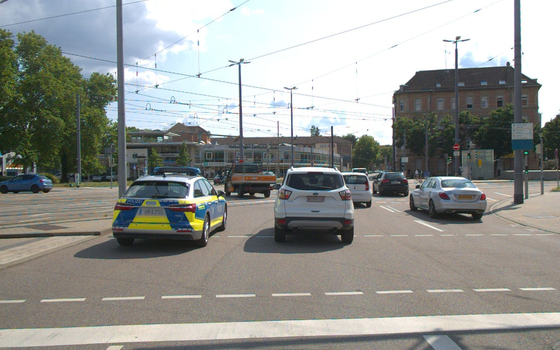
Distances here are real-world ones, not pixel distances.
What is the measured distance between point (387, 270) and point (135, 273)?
392 centimetres

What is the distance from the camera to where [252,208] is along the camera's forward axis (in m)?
20.4

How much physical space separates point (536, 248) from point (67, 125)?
66.0 meters

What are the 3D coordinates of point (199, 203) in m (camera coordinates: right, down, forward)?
(-1.60, 0.54, 9.65)

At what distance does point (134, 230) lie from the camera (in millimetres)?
9017

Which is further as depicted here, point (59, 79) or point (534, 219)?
point (59, 79)

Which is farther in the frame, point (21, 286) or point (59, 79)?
point (59, 79)

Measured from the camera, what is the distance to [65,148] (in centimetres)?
6909

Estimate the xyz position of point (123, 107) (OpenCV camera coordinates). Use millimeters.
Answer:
(-4847, -2002, 15021)

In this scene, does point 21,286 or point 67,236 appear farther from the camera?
point 67,236

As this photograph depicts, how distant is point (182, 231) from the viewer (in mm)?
9146

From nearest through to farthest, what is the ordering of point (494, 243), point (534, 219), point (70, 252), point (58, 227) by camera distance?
point (70, 252)
point (494, 243)
point (58, 227)
point (534, 219)

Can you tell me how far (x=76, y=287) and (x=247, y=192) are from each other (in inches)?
853

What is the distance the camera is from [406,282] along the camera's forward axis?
6919mm

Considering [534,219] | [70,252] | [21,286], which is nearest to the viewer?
[21,286]

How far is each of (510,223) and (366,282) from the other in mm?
10767

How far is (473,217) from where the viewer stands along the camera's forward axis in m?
17.4

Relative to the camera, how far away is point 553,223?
15123mm

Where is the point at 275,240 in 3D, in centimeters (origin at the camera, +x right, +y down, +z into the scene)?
(-10, 143, 1108)

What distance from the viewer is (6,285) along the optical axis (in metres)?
6.70

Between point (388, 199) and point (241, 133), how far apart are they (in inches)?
1302

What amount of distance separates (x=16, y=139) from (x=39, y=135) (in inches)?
205

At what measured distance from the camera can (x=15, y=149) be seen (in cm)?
6345
